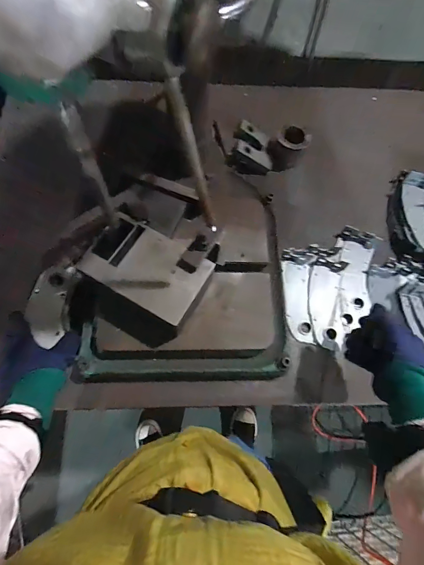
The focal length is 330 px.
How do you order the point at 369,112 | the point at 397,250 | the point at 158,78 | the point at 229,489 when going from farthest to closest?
the point at 369,112
the point at 397,250
the point at 229,489
the point at 158,78

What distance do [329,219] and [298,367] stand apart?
353 millimetres

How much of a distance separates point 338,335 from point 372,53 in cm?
120.6

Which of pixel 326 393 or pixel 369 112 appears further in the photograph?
pixel 369 112

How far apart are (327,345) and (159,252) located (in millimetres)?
360

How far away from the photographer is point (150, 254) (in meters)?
0.514

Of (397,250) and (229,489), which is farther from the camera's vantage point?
(397,250)

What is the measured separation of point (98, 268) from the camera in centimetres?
50.9

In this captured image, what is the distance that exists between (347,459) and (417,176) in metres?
0.998

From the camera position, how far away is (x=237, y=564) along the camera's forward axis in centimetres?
19.7

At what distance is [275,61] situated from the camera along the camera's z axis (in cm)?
112.0

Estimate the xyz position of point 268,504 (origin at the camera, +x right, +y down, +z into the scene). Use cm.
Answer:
(5.7, 22.7, 33.4)

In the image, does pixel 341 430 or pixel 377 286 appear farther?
pixel 341 430

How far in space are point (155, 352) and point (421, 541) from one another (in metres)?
0.406

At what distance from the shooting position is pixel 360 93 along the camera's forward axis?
2.794 ft

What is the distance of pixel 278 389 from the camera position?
60.3cm

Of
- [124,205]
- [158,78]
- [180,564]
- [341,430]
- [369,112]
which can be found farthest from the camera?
[341,430]

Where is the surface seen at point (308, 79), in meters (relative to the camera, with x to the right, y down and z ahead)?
(0.345, -0.724, 1.160)

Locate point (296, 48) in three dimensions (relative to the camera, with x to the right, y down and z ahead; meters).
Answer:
(0.294, -0.810, 1.129)

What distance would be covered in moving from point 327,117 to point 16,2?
942mm

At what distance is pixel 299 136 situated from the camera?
2.329 ft

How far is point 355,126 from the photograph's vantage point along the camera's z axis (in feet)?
2.808

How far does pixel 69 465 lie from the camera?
1118mm
